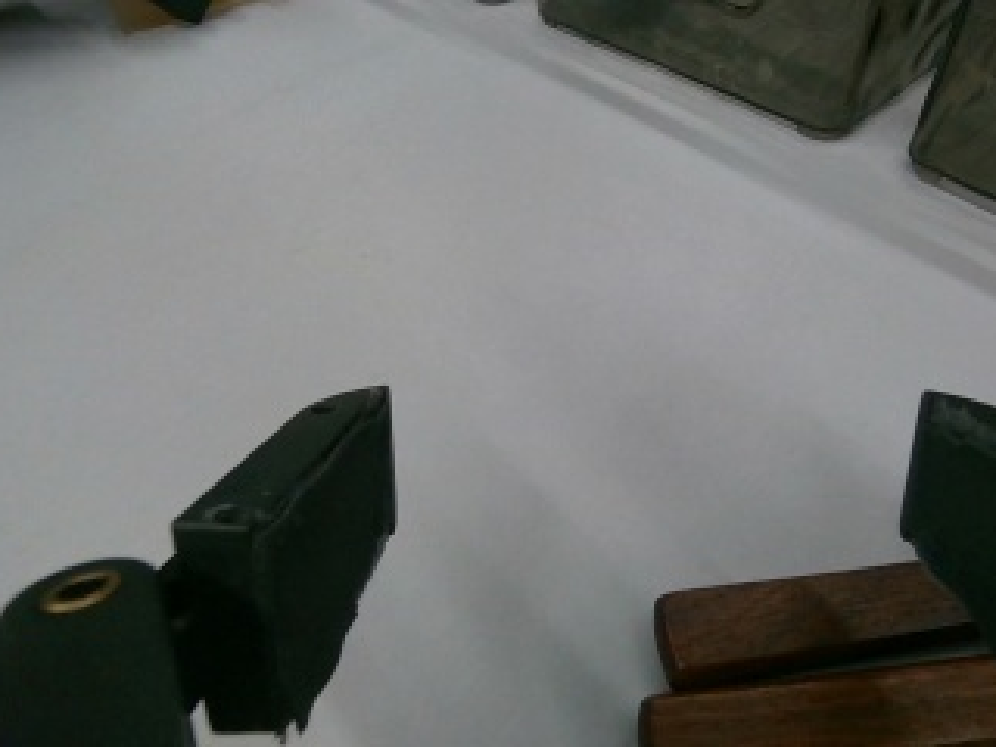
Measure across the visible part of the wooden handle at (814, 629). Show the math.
Actual size: about 1.4 cm
Edges: (807, 577), (819, 663)
Apparent size = sqrt((819 - 807)^2 + (663 - 577)^2) = 87 px
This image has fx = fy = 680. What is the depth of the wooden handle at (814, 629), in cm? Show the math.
Depth = focal length * actual size / apparent size = 680 * 1.4 / 87 = 10.9 cm
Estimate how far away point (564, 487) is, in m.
0.148
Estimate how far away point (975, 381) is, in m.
0.156
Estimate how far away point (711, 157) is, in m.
0.218
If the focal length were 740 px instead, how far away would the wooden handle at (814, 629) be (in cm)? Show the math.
Depth = focal length * actual size / apparent size = 740 * 1.4 / 87 = 11.9 cm
